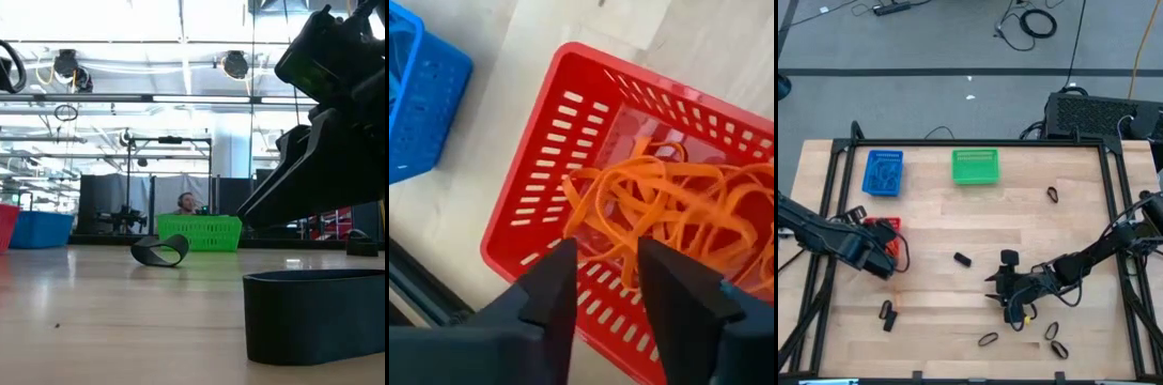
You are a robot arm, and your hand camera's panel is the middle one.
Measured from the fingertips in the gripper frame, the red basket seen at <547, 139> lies 0.02 m left, 0.02 m up and 0.07 m forward.
